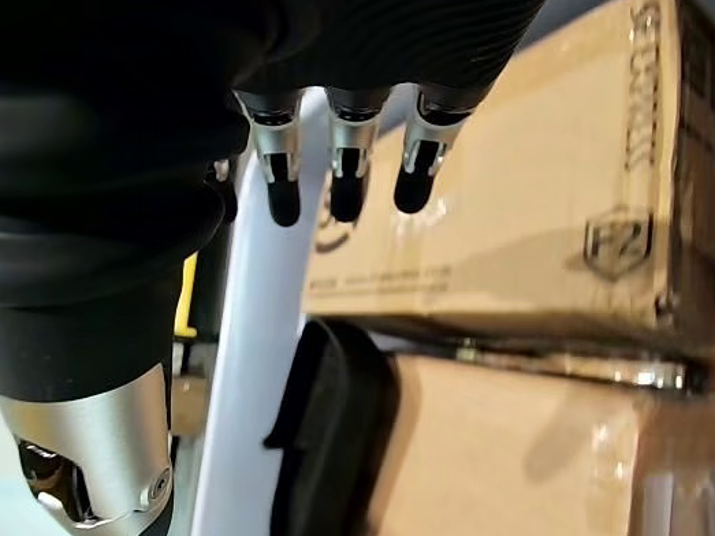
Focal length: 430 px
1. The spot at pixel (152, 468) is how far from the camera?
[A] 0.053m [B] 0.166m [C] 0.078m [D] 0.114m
C
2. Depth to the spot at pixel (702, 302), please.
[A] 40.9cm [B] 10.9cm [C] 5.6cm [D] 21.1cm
D
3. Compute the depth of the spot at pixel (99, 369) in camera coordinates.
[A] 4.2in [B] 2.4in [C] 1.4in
B
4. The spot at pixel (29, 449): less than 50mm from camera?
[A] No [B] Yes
A
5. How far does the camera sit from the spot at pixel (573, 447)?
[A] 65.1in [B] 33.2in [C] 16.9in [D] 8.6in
D
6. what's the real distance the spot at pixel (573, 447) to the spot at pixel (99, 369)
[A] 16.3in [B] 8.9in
B
